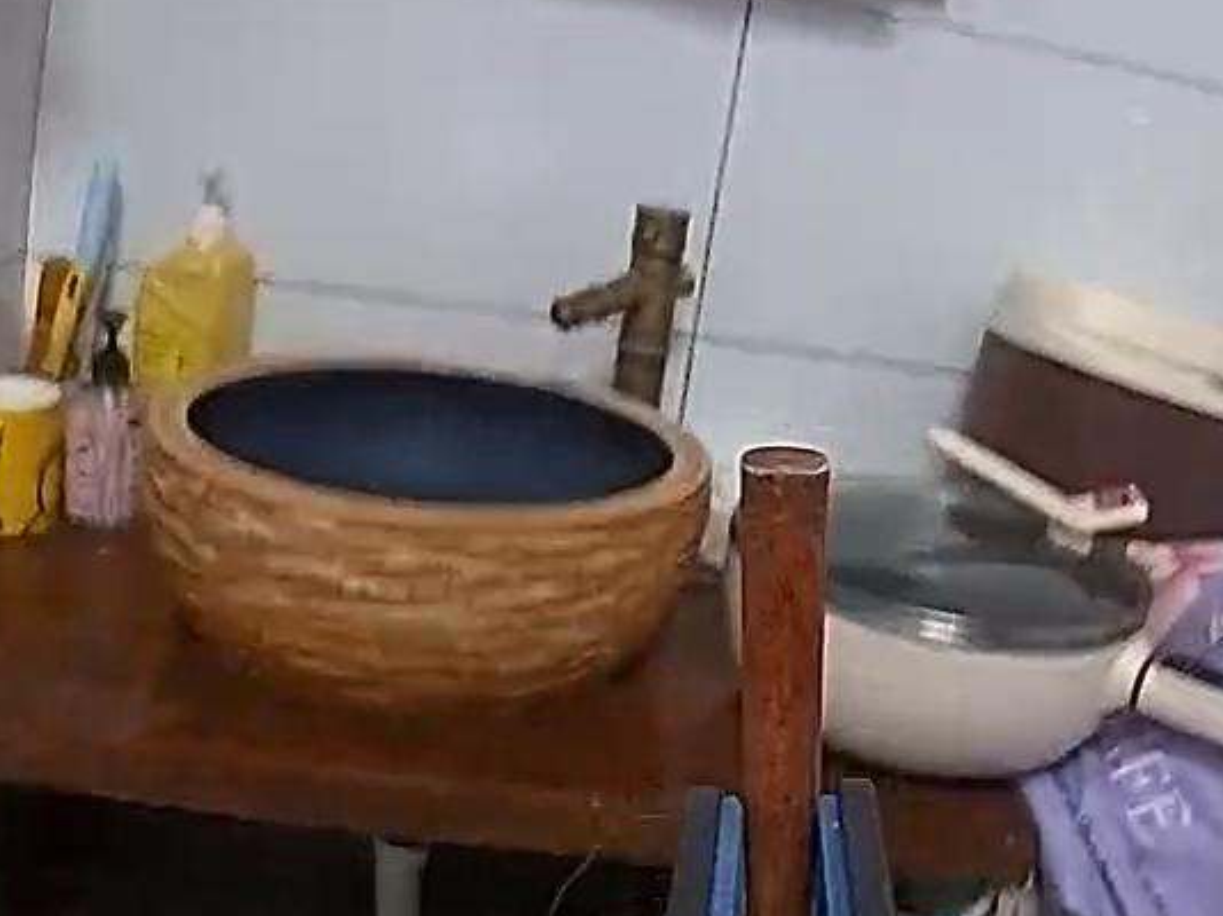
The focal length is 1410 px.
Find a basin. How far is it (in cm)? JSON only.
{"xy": [422, 527], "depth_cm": 75.7}
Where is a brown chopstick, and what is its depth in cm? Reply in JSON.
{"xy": [779, 869], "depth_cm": 11.8}
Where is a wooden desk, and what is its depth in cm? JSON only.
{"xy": [239, 711], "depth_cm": 79.8}
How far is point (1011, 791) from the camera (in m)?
0.88
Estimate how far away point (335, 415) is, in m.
1.02
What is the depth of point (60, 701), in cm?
76.0
